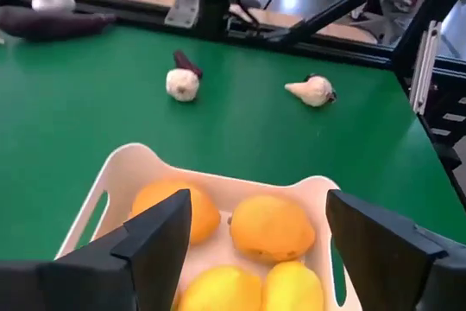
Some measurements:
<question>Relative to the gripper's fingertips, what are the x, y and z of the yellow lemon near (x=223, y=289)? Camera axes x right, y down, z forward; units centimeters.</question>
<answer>[-1.8, 7.5, 9.0]</answer>
